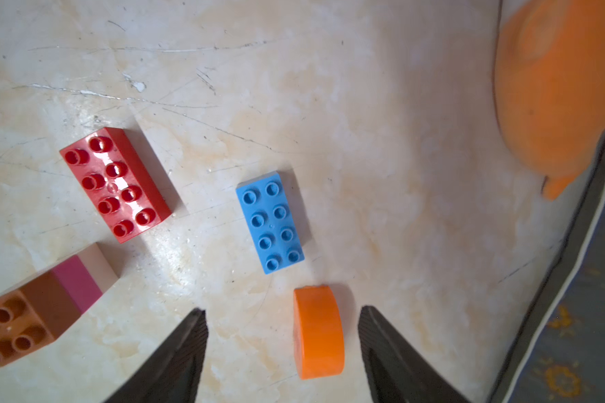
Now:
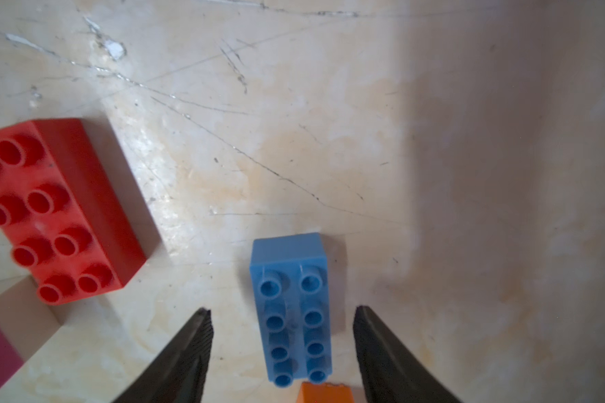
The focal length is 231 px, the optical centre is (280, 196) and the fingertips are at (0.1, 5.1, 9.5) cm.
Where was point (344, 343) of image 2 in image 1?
[315, 250]
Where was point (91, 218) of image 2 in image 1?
[140, 179]
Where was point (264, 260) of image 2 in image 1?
[243, 186]
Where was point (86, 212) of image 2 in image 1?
[136, 176]
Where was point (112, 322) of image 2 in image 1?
[153, 267]
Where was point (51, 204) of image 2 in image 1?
[120, 169]
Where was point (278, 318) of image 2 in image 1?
[258, 217]
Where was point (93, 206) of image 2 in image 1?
[139, 173]
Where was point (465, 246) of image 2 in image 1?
[370, 160]
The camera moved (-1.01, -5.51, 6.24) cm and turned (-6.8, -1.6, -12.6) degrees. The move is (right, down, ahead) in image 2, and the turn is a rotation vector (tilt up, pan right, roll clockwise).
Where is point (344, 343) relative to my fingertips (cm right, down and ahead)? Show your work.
Same point in image 1: (315, 250)
Lens distortion: small
Without the rotation = (315, 250) rotated by (6.8, 1.6, 12.6) degrees = (311, 229)
Shift in y = 229 - 343 = -114 px
Pixels from centre = 229 - 196 = 33 px
Depth = (focal length * move down - pixels from centre * move ahead) / shift = (231 * (-5.51) - 33 * 6.24) / (-114) = (-1272.81 - 205.92) / (-114) = -1478.73 / (-114) = 13.0 cm
Right of the camera ~ 3.6 cm
Down from the camera ~ 7.7 cm
Offset = (right, down, depth) - fingertips = (3.6, 7.7, 13.0) - (0.1, 5.1, 9.5) = (3.5, 2.6, 3.5) cm
Is that point where the fingertips would close? no
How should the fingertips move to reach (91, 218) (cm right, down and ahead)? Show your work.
Same point in image 1: (140, 179)
Lens distortion: small
Without the rotation = (140, 179) rotated by (6.8, 1.6, 12.6) degrees = (156, 122)
Shift in y = 122 - 218 = -96 px
Pixels from centre = 122 - 196 = -74 px
Depth = (focal length * move down - pixels from centre * move ahead) / shift = (231 * (-5.51) - (-74) * 6.24) / (-96) = (-1272.81 - (-461.76)) / (-96) = -811.05 / (-96) = 8.4 cm
Right of the camera = (x - centre x) * depth / focal length = (91 - 280) * 8.4 / 231 = -6.9 cm
Down from the camera = (y - centre y) * depth / focal length = (218 - 196) * 8.4 / 231 = 0.8 cm
Offset = (right, down, depth) - fingertips = (-6.9, 0.8, 8.4) - (0.1, 5.1, 9.5) = (-7.0, -4.3, -1.1) cm
Is that point where the fingertips would close? no
